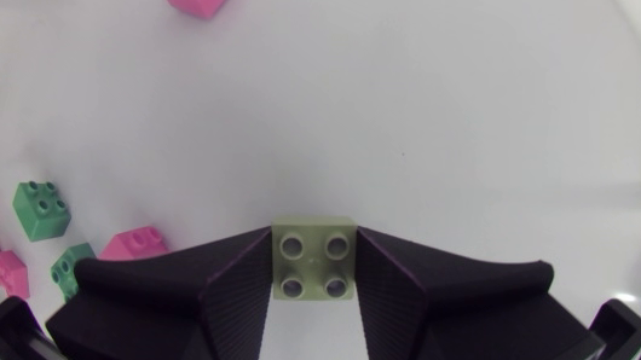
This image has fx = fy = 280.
The depth at point (322, 143) is 13.1 centimeters.
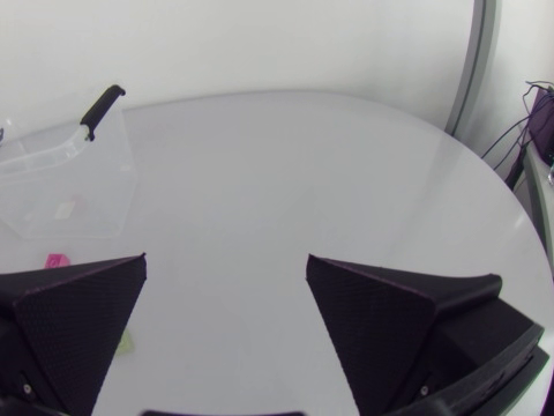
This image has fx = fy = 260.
The depth at point (284, 161) is 44.8 centimeters.
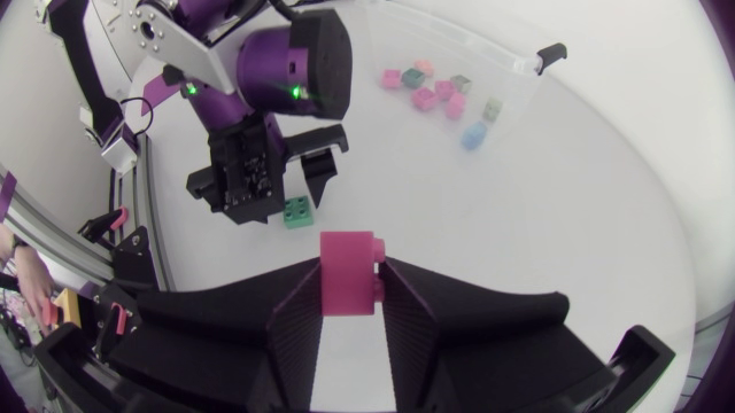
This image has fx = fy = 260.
The depth at point (381, 65) is 40.3 centimeters.
